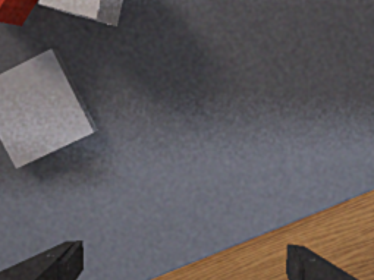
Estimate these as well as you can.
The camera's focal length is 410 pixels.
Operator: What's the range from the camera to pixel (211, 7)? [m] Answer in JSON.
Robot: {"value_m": 0.248}
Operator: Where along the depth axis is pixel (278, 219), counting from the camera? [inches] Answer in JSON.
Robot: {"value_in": 10.5}
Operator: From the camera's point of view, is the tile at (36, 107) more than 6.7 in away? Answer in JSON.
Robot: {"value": true}
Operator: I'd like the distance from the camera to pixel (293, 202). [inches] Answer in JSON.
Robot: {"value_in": 10.4}
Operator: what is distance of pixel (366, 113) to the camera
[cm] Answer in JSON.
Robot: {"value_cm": 24.8}
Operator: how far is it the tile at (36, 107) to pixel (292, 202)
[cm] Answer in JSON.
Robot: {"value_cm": 17.3}
